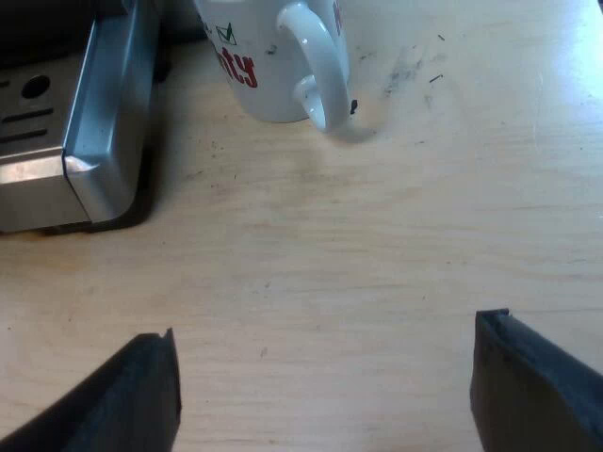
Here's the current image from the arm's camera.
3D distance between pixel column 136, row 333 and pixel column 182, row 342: 2.9 centimetres
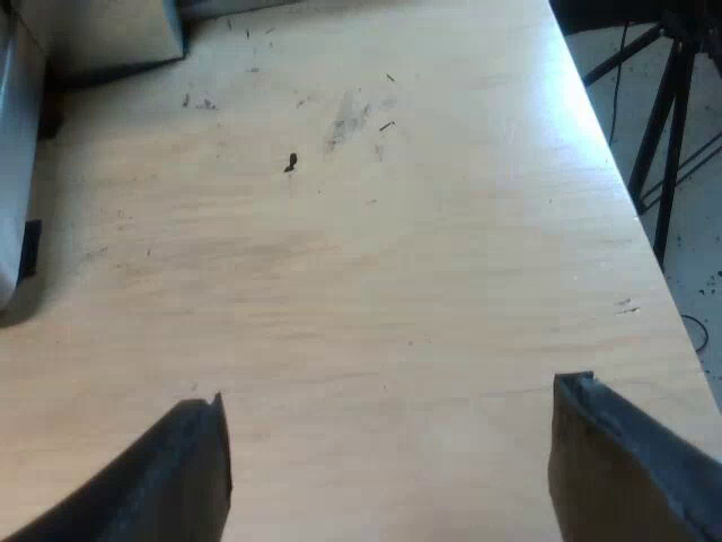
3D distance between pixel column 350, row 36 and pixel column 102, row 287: 21.0 centimetres
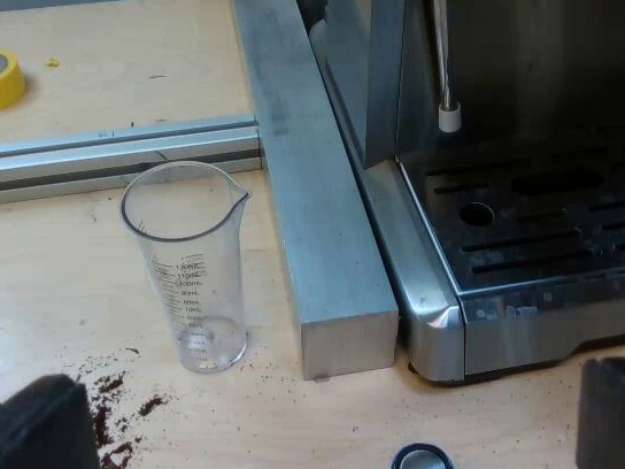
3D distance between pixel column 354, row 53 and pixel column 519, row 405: 22.4 centimetres
